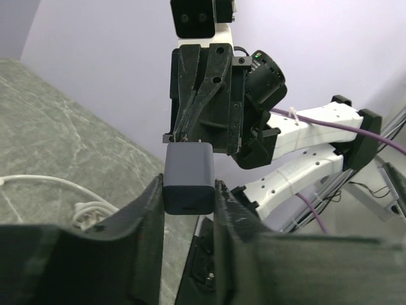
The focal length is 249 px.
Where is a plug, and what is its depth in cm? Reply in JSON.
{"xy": [188, 178], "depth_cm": 12.9}
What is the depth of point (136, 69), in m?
0.723
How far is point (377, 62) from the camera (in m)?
0.660
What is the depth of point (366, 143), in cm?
45.0
